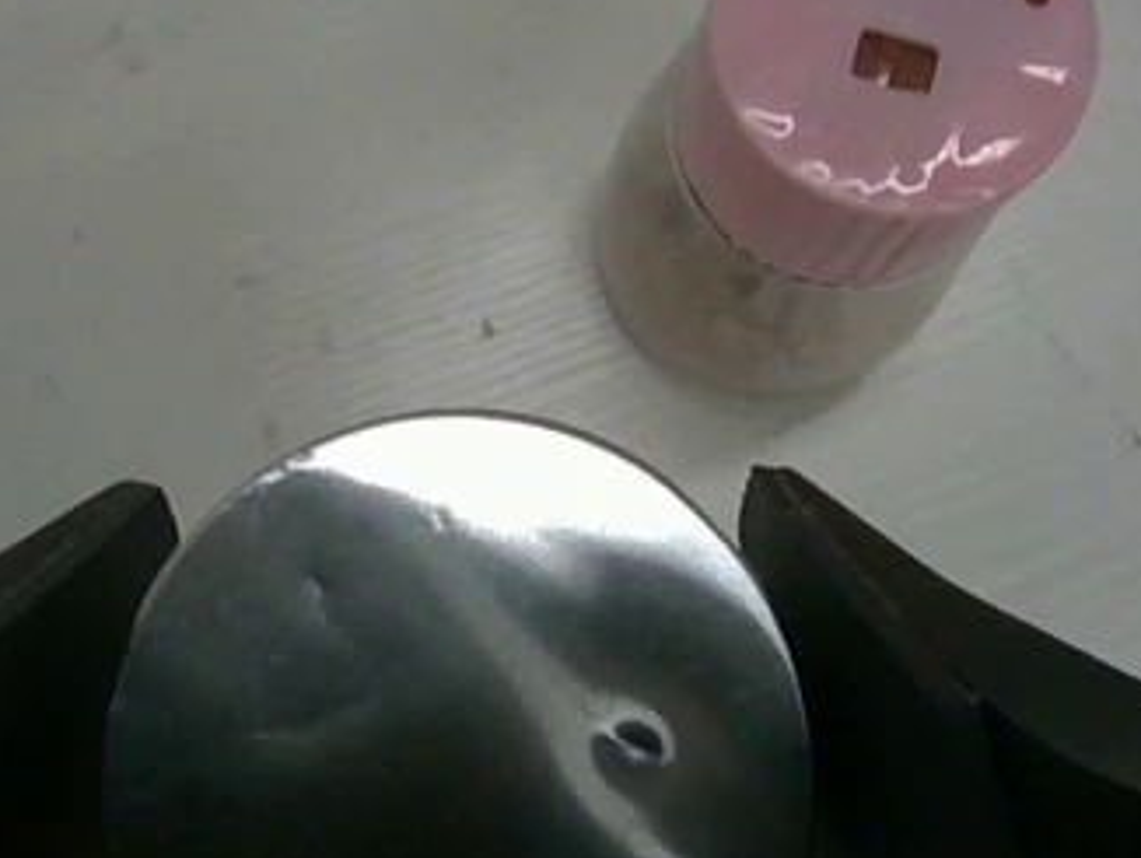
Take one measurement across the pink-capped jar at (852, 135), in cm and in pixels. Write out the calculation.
Actual size ≈ 4.1 cm
Endpoints: (692, 42), (991, 216)
Size in pixels = √((991 - 692)² + (216 - 42)²) = 346 px
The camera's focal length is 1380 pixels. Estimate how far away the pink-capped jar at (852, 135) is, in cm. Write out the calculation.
Distance = focal length × actual size / size in pixels = 1380 × 4.1 / 346 = 16.4 cm
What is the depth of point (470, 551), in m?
0.101
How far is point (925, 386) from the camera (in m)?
0.263
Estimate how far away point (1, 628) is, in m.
0.101
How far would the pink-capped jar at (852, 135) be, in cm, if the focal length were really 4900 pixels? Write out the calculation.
Distance = focal length × actual size / size in pixels = 4900 × 4.1 / 346 = 58.1 cm
